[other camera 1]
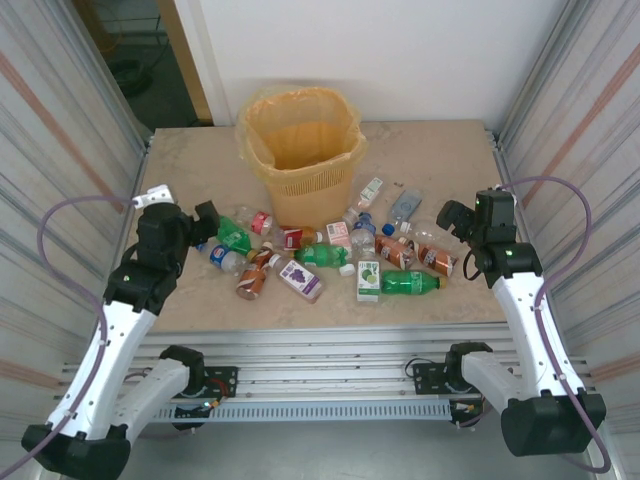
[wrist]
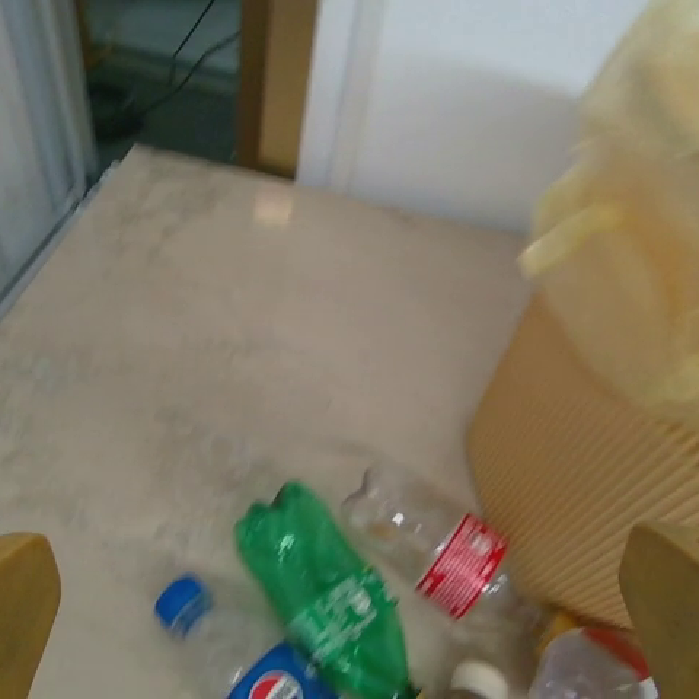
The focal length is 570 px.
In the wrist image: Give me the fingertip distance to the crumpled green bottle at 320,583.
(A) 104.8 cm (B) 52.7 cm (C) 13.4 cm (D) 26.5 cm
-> D
